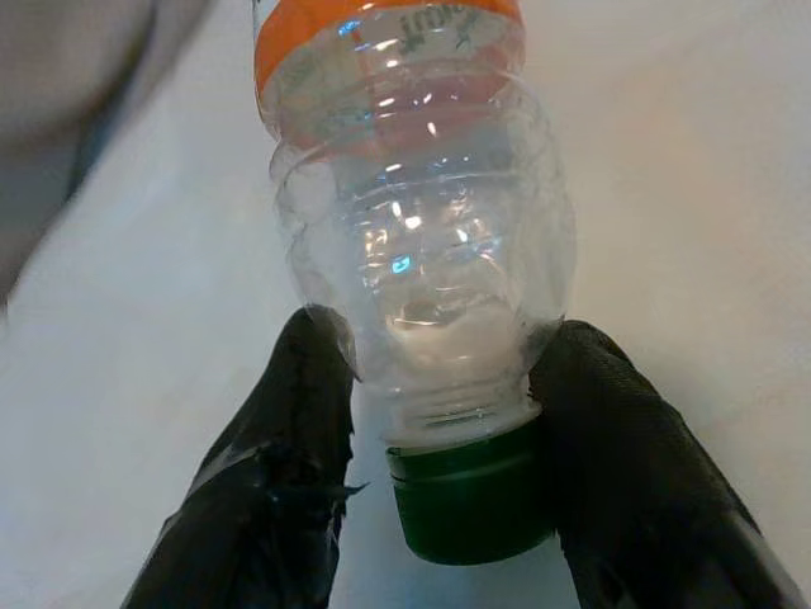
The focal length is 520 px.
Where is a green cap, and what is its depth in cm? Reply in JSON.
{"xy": [465, 509], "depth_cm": 7.6}
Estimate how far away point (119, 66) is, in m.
0.213
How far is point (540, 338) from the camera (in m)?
0.087
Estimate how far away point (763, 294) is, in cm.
9.8
